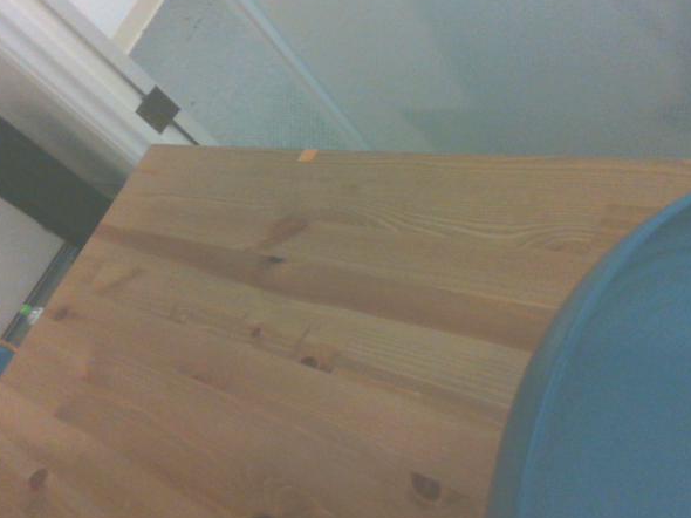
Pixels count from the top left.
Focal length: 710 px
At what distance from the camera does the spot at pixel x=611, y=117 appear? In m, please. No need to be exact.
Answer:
~0.96 meters
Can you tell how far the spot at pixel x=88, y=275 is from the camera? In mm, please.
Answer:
~866 millimeters
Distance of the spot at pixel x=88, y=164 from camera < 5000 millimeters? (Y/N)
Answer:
Y
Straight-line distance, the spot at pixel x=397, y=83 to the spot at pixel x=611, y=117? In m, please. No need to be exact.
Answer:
~0.33 meters
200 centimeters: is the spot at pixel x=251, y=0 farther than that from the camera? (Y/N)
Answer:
N
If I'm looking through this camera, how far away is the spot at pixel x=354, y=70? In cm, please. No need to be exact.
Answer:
~115 centimeters
